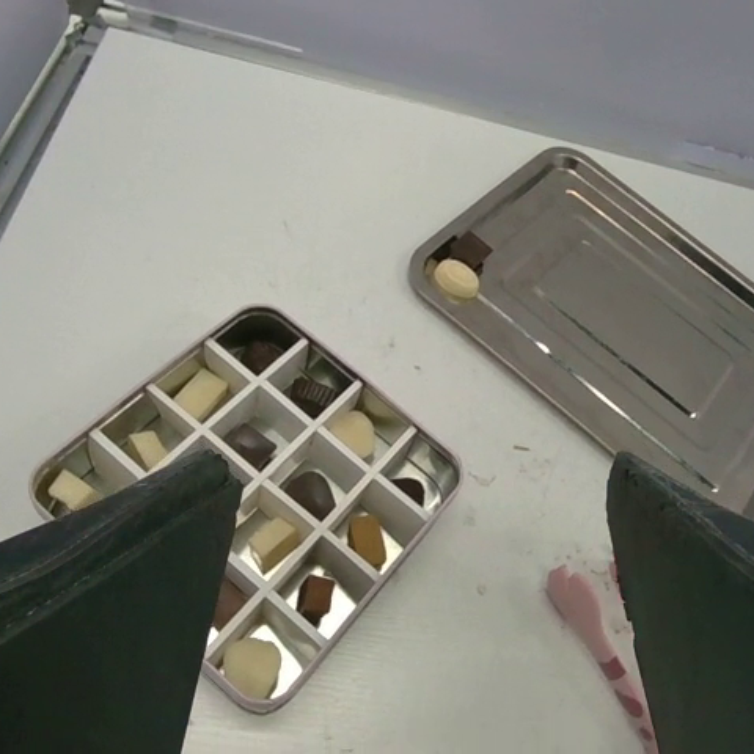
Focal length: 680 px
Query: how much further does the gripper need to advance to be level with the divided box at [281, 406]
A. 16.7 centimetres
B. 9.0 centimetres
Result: A. 16.7 centimetres
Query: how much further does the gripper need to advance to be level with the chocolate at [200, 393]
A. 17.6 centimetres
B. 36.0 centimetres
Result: A. 17.6 centimetres
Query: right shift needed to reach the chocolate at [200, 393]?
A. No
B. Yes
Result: A. No
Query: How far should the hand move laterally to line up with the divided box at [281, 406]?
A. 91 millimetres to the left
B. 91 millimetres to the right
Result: A. 91 millimetres to the left
